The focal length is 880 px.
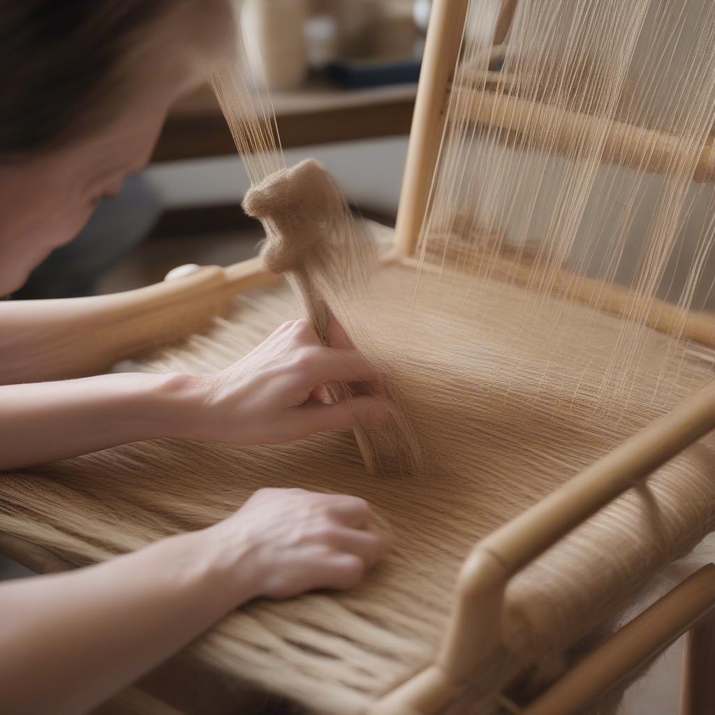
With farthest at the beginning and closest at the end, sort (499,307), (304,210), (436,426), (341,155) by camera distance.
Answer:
(341,155) > (499,307) > (436,426) > (304,210)

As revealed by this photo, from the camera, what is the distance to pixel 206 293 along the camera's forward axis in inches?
34.3

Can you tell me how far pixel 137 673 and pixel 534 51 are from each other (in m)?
0.62

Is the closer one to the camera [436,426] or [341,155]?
[436,426]

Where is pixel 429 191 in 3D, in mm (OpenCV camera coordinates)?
(76, -175, 925)

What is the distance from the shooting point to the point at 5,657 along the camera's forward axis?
46 cm

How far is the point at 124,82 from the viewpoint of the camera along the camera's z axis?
19.6 inches

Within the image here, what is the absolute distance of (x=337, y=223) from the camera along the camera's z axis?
0.59 m

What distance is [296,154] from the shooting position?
2.22 metres

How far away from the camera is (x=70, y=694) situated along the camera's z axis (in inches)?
18.6

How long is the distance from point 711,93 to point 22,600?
641 millimetres

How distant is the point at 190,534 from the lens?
54 cm

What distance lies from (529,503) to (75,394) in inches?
13.9

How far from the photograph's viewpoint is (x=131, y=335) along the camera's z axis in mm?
822

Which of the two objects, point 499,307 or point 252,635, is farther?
point 499,307

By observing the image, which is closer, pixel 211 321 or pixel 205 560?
pixel 205 560

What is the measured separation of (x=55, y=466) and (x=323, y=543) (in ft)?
0.85

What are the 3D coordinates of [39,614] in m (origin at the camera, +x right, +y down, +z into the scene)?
(-0.17, 0.14, 0.48)

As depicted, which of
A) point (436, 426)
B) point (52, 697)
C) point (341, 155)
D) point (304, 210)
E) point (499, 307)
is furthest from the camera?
point (341, 155)

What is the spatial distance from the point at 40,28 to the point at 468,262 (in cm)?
53

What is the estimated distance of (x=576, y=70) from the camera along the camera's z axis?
2.57 ft

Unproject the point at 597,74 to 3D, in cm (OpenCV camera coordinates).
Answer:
(21, -25, 77)

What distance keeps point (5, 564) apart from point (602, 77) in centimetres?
102
